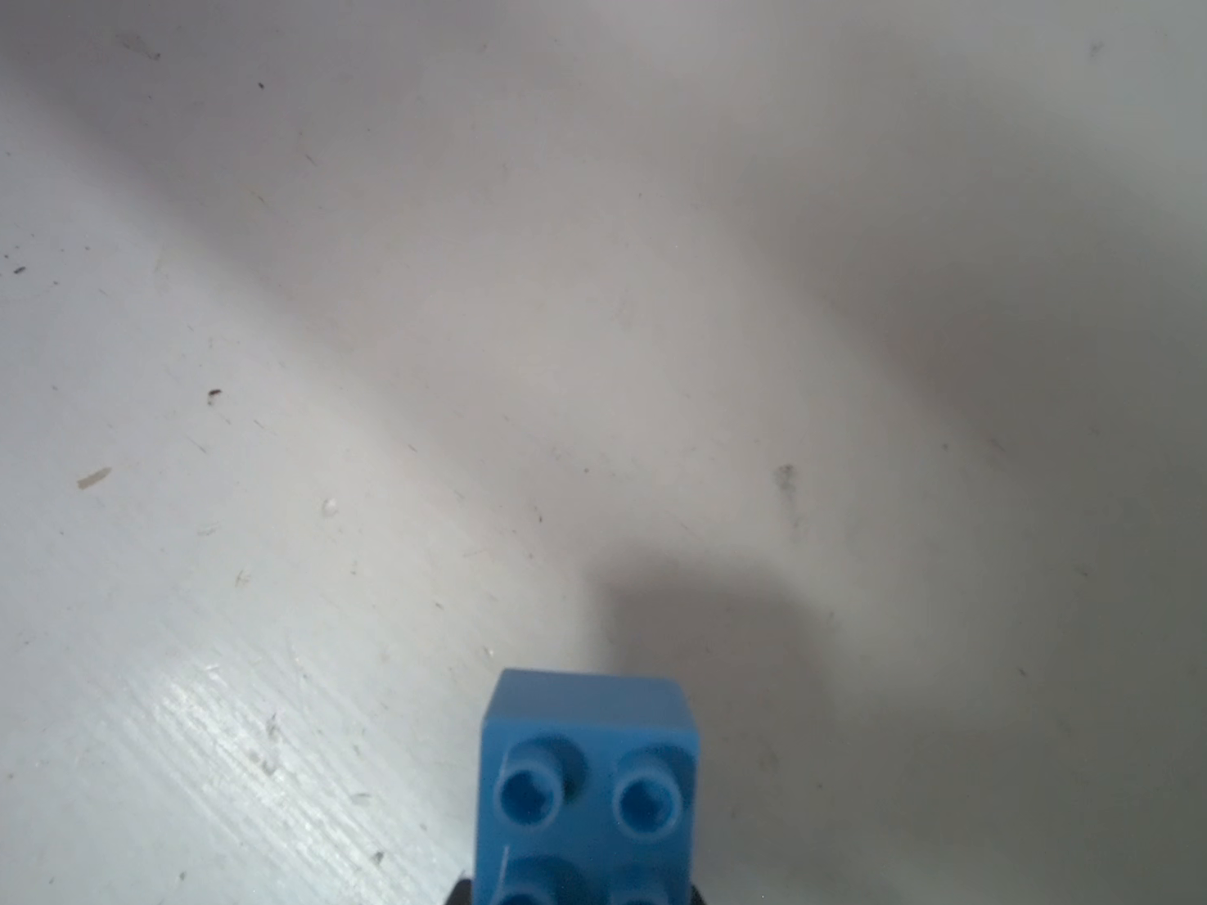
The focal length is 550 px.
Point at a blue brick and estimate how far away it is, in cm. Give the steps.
Location: (609, 902)
Opposite edges: (478, 824), (692, 836)
Apparent size = √((692 − 478)² + (836 − 824)²) = 214 px
Real size ≈ 2.9 cm
Distance from the camera = focal length × real size ÷ apparent size = 550 × 2.9 ÷ 214 = 7.5 cm
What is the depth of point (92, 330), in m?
0.128
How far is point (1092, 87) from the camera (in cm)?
14.8
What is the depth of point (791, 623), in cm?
13.4
